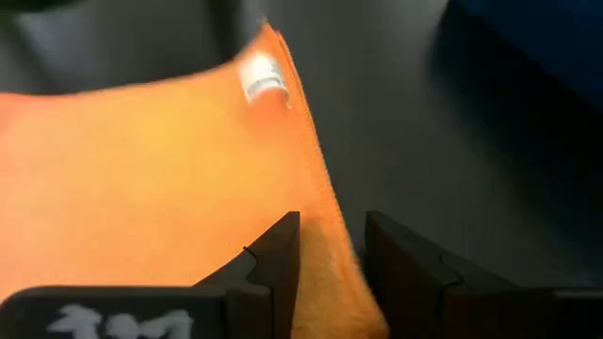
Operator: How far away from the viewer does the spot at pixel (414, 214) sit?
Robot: 4.7 inches
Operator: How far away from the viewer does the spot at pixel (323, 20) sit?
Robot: 9.4 inches
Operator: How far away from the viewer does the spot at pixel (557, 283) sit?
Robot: 3.9 inches
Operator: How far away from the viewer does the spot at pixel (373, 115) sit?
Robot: 6.3 inches
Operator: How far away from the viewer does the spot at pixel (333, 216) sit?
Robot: 4.6 inches
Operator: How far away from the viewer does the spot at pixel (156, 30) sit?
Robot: 9.4 inches
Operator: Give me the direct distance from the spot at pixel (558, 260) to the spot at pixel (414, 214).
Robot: 2.0 inches
